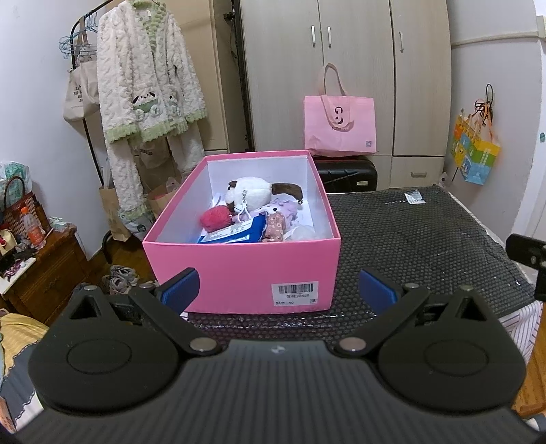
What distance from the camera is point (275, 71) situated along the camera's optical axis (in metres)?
1.03

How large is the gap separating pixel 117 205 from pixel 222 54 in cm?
99.9

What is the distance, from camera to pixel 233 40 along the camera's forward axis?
1204 millimetres

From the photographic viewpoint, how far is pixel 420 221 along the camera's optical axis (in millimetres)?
424

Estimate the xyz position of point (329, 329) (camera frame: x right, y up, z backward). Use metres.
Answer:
(0.061, -0.132, -0.261)

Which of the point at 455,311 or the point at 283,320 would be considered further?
the point at 283,320

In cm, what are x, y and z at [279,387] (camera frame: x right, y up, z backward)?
(0.1, -3.6, -4.3)

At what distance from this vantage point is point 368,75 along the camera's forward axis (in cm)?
100.5

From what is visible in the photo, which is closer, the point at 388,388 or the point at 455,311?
the point at 388,388

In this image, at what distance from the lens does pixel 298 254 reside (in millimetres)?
237

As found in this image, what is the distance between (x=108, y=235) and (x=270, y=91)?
1280 mm

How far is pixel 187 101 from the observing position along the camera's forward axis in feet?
3.49

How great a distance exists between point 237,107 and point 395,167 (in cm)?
93.0

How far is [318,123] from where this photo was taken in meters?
1.04

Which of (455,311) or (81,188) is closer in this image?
(455,311)

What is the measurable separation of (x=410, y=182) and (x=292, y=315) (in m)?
1.25

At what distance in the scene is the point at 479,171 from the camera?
2.538 ft
